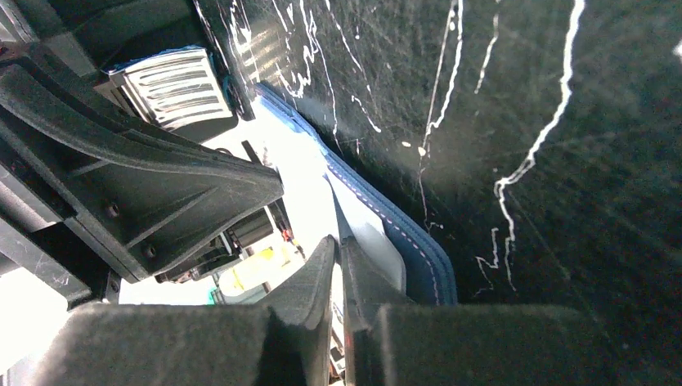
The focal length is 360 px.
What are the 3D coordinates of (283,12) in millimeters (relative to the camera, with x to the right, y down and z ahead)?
(-17, -55, 107)

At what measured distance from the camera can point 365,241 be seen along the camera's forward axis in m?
0.121

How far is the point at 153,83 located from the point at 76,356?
30.2 centimetres

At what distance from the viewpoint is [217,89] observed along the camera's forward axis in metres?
0.300

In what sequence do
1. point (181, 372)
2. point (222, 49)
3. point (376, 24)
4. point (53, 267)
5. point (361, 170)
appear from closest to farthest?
point (181, 372)
point (376, 24)
point (361, 170)
point (53, 267)
point (222, 49)

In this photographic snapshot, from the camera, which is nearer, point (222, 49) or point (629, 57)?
point (629, 57)

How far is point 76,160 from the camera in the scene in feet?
0.456

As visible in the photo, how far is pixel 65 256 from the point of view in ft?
0.471

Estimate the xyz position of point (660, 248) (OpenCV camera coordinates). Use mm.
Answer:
(34, 6, 37)

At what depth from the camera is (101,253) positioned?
15.4 centimetres

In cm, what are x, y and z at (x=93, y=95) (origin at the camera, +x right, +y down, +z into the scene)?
(-10.9, -4.3, 15.6)

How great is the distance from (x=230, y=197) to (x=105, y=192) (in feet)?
0.178

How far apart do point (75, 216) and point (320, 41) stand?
12.1cm

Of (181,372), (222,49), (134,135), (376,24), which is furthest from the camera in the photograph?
(222,49)

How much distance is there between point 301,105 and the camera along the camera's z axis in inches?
5.42

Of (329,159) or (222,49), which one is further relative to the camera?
(222,49)

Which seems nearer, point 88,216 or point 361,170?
point 361,170

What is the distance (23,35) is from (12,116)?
0.517ft

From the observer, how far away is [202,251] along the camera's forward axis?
37.7 cm

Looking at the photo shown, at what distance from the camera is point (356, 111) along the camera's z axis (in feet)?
0.304

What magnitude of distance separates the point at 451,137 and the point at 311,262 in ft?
0.207

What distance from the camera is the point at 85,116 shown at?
14.2 centimetres

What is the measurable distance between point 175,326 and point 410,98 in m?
0.054
